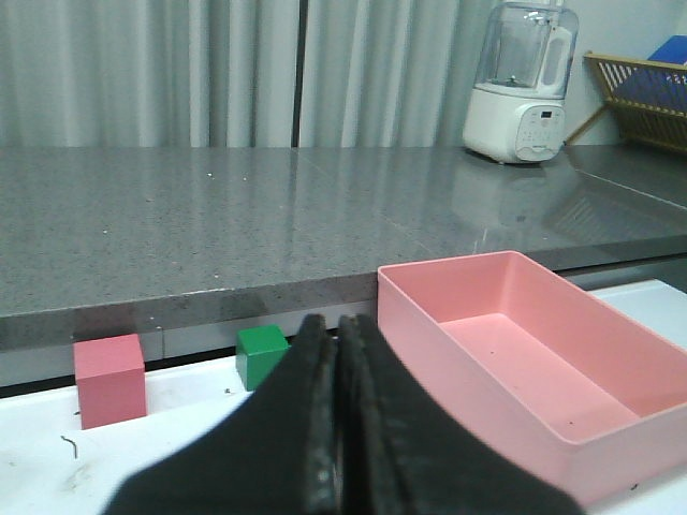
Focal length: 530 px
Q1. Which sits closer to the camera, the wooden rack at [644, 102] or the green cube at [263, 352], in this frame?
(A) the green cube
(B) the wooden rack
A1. A

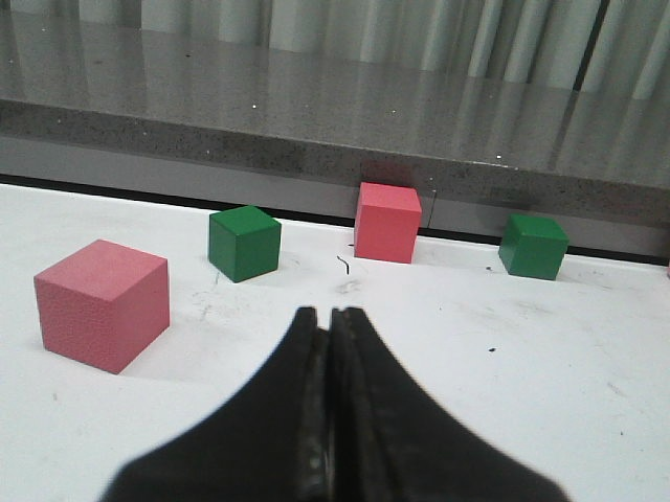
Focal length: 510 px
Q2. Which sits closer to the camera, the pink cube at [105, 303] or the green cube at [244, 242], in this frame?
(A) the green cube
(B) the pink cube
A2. B

